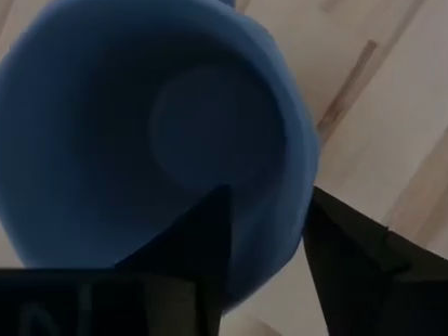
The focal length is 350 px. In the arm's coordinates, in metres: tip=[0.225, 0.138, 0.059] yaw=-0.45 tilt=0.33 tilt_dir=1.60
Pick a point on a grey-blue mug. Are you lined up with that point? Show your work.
Grey-blue mug: pixel (145, 110)
Where the gripper would land: (280, 175)
Error right in the picture ≈ -0.065 m
Error up in the picture ≈ 0.033 m
Picture right, in the arm's axes = (cos(yaw), sin(yaw)) = (cos(-0.45), sin(-0.45)) = (0.900, -0.435)
Picture up, in the arm's axes = (-sin(yaw), cos(yaw)) = (0.435, 0.900)
Move = error right × picture right + error up × picture up = -0.065 × (0.900, -0.435) + 0.033 × (0.435, 0.900) = (-0.044, 0.058) m
New position = tip + move = (0.225, 0.138) + (-0.044, 0.058) = (0.181, 0.196) m
Distance to move = √((-0.044)² + 0.058²) = 0.073 m
Lined up (within 0.02 m)? 0.073 ≥ 0.02, so no
